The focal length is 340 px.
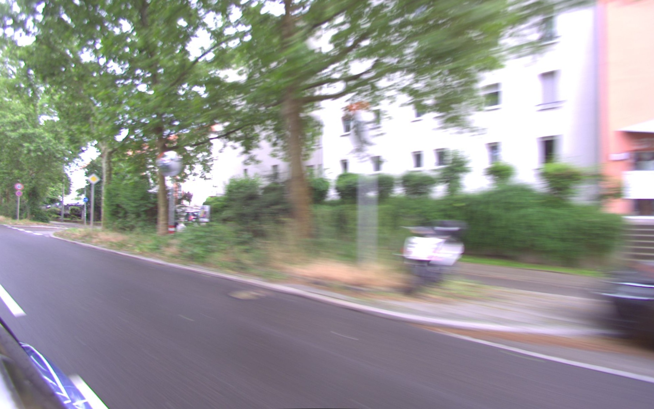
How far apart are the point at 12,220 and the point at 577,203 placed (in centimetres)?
4627

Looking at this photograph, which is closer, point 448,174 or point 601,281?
point 601,281

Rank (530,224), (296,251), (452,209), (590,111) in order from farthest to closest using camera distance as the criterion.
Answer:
(590,111) → (452,209) → (530,224) → (296,251)

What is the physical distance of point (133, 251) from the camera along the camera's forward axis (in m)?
11.6

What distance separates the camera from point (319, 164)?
23.3 metres

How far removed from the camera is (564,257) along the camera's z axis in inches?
380

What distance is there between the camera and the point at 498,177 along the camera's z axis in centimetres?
1284

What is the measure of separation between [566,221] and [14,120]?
35692mm

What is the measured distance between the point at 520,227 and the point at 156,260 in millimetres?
10752

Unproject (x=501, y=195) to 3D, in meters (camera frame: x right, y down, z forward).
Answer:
(5.79, -0.25, 10.96)

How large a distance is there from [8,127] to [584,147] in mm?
37171

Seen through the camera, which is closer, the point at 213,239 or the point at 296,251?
the point at 296,251

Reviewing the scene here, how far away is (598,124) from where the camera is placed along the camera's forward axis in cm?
1311

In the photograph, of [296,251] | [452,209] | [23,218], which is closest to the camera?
[296,251]

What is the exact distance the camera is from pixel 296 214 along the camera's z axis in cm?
835

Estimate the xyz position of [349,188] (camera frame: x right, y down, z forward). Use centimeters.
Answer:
(125, -63, 1550)

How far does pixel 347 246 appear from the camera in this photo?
22.0ft

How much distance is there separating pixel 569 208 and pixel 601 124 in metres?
5.68

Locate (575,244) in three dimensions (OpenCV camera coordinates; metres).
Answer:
(6.92, 1.10, 9.27)

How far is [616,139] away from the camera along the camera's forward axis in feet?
37.2

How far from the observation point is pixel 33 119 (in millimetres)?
31947

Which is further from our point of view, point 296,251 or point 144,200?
point 144,200

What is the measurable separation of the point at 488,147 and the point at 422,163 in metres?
3.12
